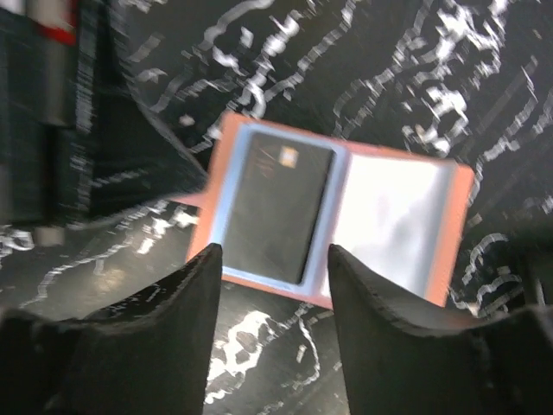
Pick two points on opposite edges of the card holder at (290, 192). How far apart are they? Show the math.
Actual span ≈ 15.2 cm
Opposite edges: (205, 194), (456, 249)
Apparent span = √((456 - 205)² + (249 - 194)²) = 257 px
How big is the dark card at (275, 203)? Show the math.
Actual span ≈ 8.5 cm
Opposite edges: (258, 274), (292, 141)
Apparent span = √((292 - 258)² + (274 - 141)²) = 137 px
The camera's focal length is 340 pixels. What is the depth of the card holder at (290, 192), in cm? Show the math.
Depth = focal length × actual span / apparent span = 340 × 15.2 / 257 = 20.1 cm
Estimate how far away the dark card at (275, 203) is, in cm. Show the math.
Depth = focal length × actual span / apparent span = 340 × 8.5 / 137 = 21.1 cm
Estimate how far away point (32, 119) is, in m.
0.109
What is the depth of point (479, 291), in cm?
21.5
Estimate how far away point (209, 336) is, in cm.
11.0
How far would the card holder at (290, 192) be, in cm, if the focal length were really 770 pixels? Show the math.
Depth = focal length × actual span / apparent span = 770 × 15.2 / 257 = 45.5 cm
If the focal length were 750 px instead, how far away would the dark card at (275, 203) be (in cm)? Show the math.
Depth = focal length × actual span / apparent span = 750 × 8.5 / 137 = 46.5 cm
